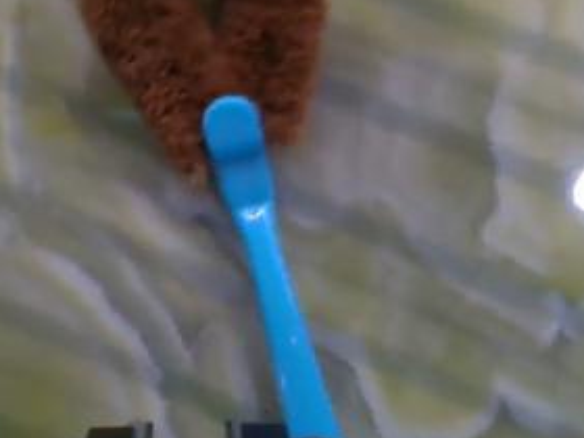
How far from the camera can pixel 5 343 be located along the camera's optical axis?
339mm

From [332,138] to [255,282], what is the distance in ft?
0.190

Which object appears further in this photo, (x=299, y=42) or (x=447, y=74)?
(x=447, y=74)

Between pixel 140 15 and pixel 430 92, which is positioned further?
pixel 430 92

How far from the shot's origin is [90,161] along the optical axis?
13.11 inches

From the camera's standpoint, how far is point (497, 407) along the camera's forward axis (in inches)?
13.48

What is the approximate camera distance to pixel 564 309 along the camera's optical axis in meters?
0.340

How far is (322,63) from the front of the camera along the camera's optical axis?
1.086 feet

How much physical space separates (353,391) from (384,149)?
3.41 inches

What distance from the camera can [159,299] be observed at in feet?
1.109

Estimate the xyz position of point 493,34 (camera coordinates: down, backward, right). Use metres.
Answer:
(-0.064, -0.331, 0.069)

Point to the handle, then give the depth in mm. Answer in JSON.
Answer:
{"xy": [265, 272], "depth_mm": 321}

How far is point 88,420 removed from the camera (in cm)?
34.2

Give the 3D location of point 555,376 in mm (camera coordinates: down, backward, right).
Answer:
(54, -342, 91)

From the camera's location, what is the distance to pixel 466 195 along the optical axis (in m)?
0.336

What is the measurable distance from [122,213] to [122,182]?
0.037 ft

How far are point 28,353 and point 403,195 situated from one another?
0.147m
